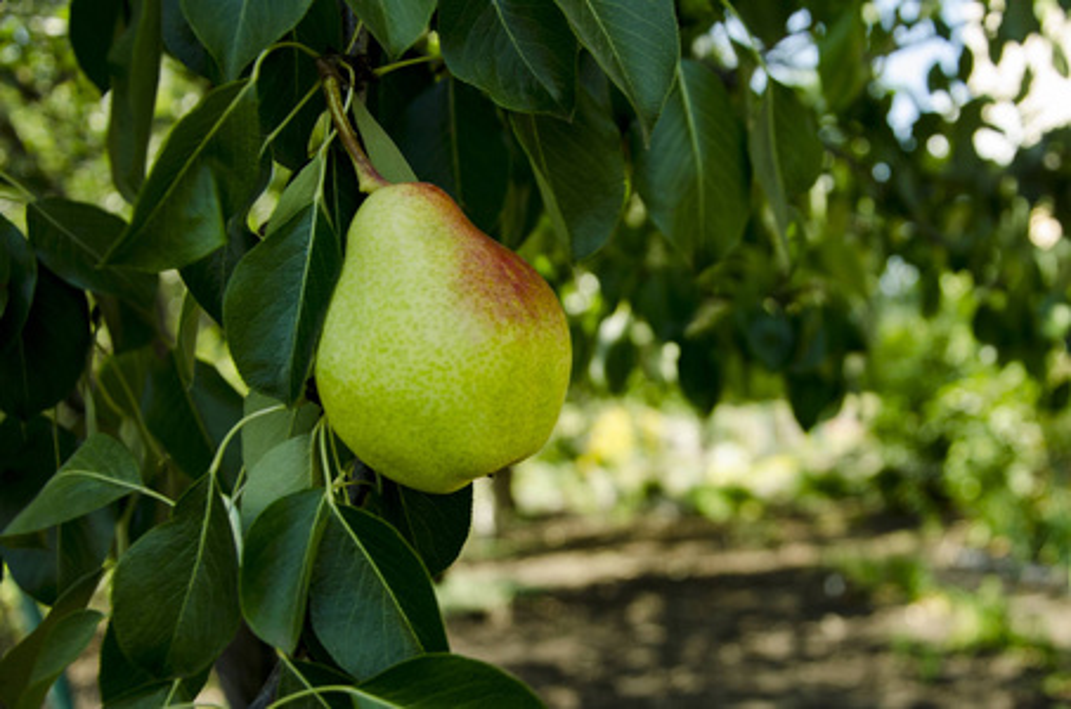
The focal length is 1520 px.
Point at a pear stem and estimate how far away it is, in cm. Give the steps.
Position in the image: (346, 128)
Edge pixels: (320, 57), (374, 190)
Apparent span = √((374 − 320)² + (190 − 57)²) = 144 px
Actual span ≈ 4.4 cm
Distance from the camera = focal length × actual span / apparent span = 1520 × 4.4 / 144 = 46.4 cm
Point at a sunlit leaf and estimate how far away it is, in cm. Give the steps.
Position in the image: (178, 589)
Edge pixels: (154, 674), (209, 478)
Apparent span = √((209 − 154)² + (674 − 478)²) = 204 px
Actual span ≈ 5.9 cm
Distance from the camera = focal length × actual span / apparent span = 1520 × 5.9 / 204 = 44.0 cm
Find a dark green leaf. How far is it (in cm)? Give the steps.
Position in the image: (284, 291)
Edge pixels: (261, 391), (317, 159)
Apparent span = √((317 − 261)² + (391 − 159)²) = 239 px
Actual span ≈ 6.9 cm
Distance from the camera = focal length × actual span / apparent span = 1520 × 6.9 / 239 = 43.9 cm
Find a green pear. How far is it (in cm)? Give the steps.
Position in the image: (438, 346)
Edge pixels: (398, 185), (474, 478)
Apparent span = √((474 − 398)² + (478 − 185)²) = 303 px
Actual span ≈ 8.8 cm
Distance from the camera = focal length × actual span / apparent span = 1520 × 8.8 / 303 = 44.1 cm
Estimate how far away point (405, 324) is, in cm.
43.5
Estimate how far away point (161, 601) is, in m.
0.442
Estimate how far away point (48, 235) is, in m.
0.592
